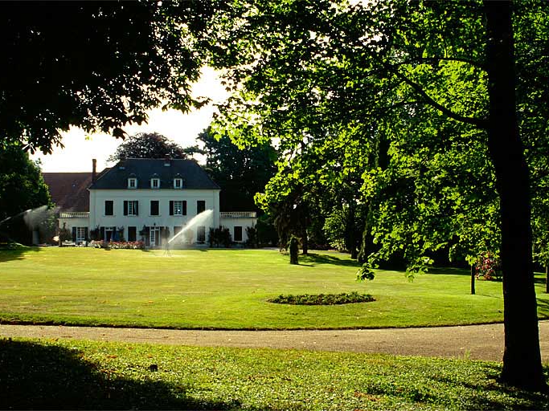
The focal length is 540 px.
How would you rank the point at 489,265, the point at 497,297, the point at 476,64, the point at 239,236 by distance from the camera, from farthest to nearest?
1. the point at 239,236
2. the point at 489,265
3. the point at 497,297
4. the point at 476,64

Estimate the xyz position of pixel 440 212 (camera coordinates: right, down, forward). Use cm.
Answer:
(309, 13, 997)

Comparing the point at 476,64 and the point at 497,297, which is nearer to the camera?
the point at 476,64

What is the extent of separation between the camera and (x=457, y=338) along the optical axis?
42.1 feet

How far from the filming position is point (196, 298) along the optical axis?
18.1m

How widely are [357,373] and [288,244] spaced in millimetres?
30472

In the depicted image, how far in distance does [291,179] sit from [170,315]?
6627 millimetres

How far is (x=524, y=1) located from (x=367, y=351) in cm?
724

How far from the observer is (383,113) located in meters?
9.15

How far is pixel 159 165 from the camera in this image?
6701 centimetres

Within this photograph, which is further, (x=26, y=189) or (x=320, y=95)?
(x=26, y=189)

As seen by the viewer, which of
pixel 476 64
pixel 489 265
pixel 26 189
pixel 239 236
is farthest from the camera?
pixel 239 236

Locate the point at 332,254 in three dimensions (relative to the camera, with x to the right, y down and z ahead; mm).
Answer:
(5649, 4822, 52221)

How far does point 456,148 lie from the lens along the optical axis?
992 cm

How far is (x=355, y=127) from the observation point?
9.39 m

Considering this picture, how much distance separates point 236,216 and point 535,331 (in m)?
60.1

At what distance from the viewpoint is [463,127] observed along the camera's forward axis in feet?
32.0

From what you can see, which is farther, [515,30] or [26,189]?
[26,189]

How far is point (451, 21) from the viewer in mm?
8384

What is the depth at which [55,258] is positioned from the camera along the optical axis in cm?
3708

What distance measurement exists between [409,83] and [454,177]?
82.1 inches

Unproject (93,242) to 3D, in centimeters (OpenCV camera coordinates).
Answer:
(-1894, 391, 5620)

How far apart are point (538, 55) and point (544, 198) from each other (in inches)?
117
